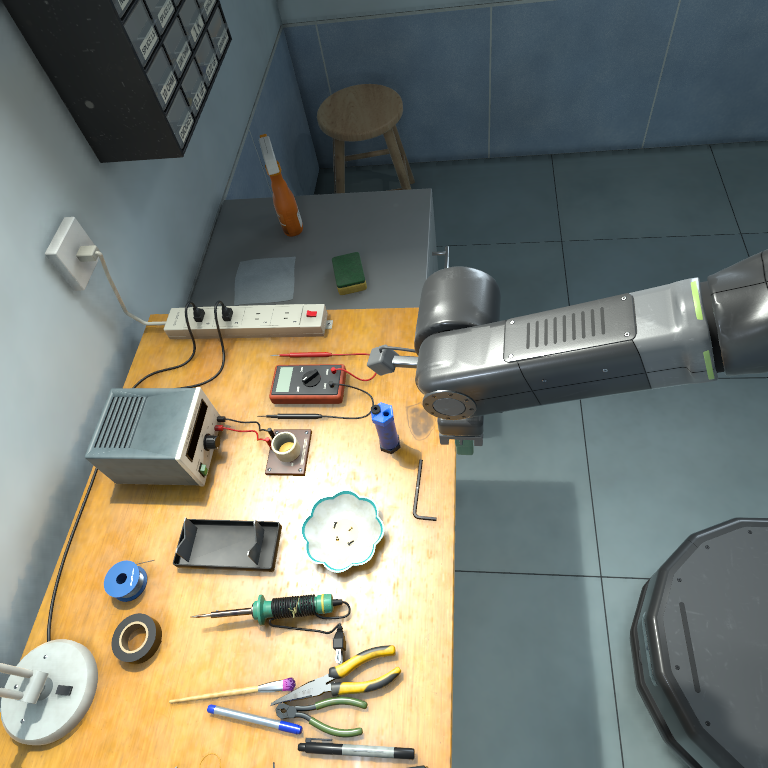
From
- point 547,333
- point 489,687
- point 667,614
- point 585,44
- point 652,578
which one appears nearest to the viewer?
point 547,333

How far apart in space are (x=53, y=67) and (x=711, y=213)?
207.8 cm

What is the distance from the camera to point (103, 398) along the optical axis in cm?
108.7

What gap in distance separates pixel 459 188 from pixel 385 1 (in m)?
0.70

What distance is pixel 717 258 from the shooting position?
202.7cm

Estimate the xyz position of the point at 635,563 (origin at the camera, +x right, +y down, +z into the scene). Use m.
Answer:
(0.637, 0.454, 1.518)

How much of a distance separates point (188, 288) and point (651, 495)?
130.4 cm

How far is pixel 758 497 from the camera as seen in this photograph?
1569 millimetres

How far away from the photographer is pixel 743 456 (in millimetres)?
1635

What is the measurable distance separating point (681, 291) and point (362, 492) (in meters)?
0.59

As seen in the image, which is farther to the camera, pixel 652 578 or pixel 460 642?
pixel 460 642

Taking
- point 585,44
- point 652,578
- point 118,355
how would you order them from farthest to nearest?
point 585,44
point 652,578
point 118,355

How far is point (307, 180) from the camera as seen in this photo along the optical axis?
2.40m

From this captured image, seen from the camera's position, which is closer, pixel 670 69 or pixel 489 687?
pixel 489 687

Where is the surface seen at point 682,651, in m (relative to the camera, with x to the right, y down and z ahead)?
(0.585, 0.525, 1.176)

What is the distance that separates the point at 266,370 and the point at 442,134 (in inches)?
67.48

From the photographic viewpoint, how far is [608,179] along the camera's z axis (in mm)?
2311

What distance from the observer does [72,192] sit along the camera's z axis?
3.302 feet

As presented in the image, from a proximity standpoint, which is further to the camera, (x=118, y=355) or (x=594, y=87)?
(x=594, y=87)

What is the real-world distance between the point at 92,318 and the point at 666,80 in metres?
2.12

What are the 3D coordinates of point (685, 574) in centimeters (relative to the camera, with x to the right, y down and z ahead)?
(63.0, 39.8, 125.3)

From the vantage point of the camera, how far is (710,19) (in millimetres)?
1972

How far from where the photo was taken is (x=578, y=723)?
1.34 meters
